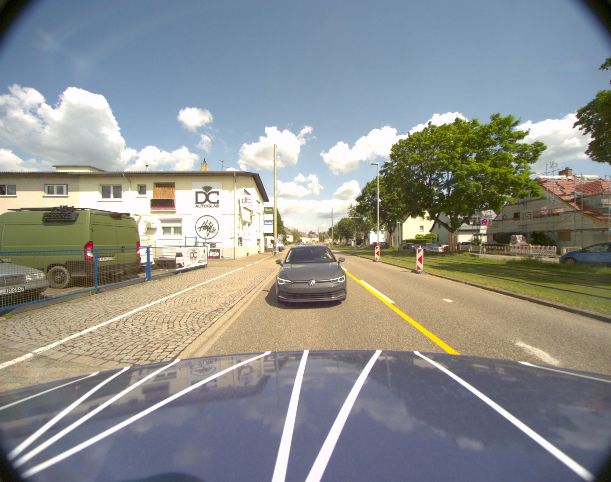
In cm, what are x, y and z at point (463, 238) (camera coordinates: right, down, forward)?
(3017, -103, 4142)

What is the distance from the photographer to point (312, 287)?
4773 mm

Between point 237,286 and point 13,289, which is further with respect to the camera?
point 237,286

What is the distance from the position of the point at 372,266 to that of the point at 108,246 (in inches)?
516

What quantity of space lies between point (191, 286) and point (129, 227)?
335 centimetres

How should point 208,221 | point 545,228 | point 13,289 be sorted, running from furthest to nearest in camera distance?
point 545,228, point 208,221, point 13,289

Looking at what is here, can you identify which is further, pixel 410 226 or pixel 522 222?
pixel 410 226

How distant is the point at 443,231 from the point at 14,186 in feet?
200

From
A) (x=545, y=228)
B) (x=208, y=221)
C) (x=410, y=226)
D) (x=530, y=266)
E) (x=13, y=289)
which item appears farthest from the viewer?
(x=410, y=226)

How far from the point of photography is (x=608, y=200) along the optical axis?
789 inches

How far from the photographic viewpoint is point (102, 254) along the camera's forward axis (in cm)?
628

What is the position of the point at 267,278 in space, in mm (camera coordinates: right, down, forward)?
(-1832, 1622, 10053)

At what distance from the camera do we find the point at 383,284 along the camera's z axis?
8.08 meters

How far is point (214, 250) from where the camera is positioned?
1786cm

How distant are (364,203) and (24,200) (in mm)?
39464

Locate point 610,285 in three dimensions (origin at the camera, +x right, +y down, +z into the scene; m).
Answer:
(11.28, 1.58, 7.96)

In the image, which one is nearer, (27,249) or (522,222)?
(27,249)

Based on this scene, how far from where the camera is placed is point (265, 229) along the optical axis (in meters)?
28.4

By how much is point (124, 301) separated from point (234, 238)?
12.2 m

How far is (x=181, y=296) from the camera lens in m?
6.47

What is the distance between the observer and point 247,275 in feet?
34.7

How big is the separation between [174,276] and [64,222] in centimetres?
414

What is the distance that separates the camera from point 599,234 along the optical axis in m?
22.0
